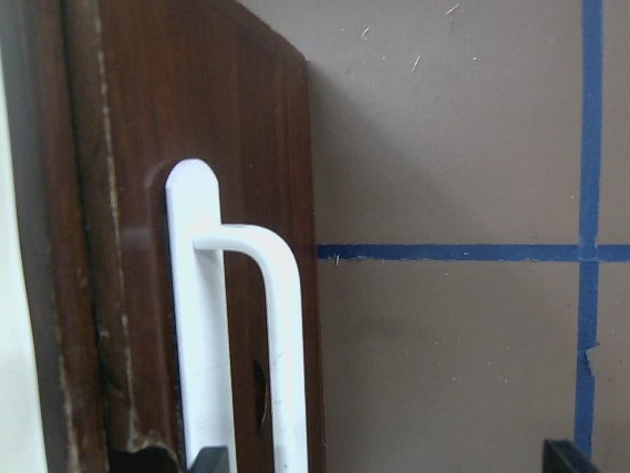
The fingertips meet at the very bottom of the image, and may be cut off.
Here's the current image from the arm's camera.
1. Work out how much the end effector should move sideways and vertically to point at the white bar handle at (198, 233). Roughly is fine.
Move 58 millimetres left and 69 millimetres up to align with the white bar handle at (198, 233).
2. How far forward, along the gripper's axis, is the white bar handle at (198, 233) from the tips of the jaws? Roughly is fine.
Still 8 millimetres.
